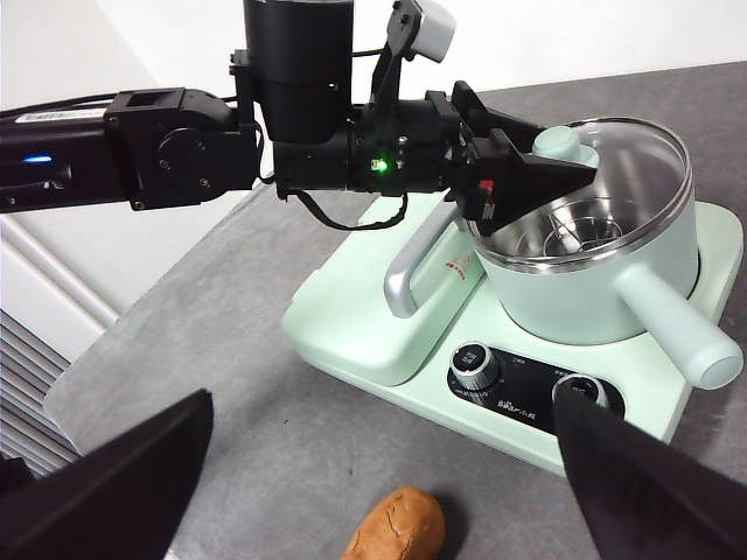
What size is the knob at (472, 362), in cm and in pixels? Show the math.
Physical size ~ 3.7 cm
Opposite edges: (460, 345), (487, 385)
Size in the image = sqrt((487 - 460)**2 + (385 - 345)**2) = 48 px
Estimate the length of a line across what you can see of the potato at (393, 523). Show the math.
Physical size ~ 6.0 cm
Opposite edges: (361, 523), (444, 523)
Size in the image = 444 - 361 = 83 px
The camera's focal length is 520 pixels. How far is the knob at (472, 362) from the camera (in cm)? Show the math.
Depth = focal length * physical size / size in the image = 520 * 3.7 / 48 = 40.1 cm
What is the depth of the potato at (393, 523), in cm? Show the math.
Depth = focal length * physical size / size in the image = 520 * 6.0 / 83 = 37.6 cm
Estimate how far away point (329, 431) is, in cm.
51.8
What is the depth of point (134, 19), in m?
1.234
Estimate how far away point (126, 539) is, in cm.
8.9
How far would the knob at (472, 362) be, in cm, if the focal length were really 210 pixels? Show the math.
Depth = focal length * physical size / size in the image = 210 * 3.7 / 48 = 16.2 cm
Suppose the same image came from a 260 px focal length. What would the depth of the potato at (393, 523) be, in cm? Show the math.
Depth = focal length * physical size / size in the image = 260 * 6.0 / 83 = 18.8 cm
